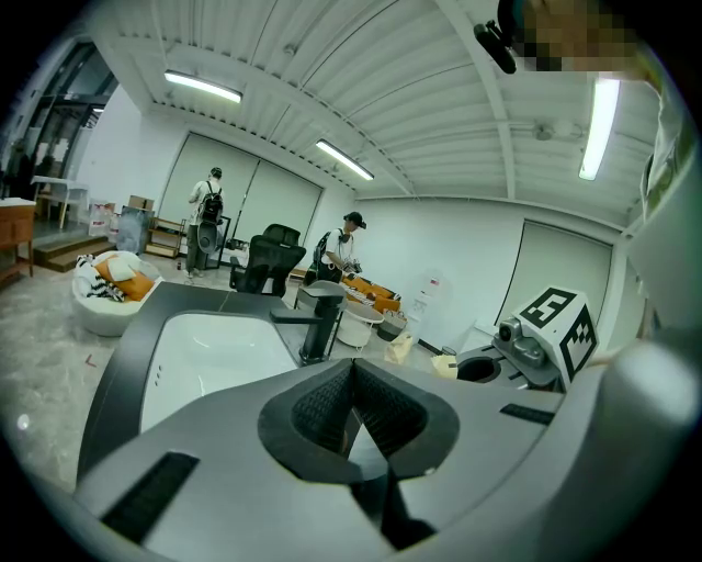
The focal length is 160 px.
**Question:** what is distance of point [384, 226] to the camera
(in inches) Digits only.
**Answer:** 159.6

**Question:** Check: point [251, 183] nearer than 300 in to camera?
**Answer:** yes

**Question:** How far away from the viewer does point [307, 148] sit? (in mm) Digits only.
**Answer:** 3067

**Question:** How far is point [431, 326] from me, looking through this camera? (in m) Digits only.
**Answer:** 2.926

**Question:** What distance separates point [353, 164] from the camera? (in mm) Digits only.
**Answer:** 2567

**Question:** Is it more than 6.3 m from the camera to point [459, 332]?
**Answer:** no

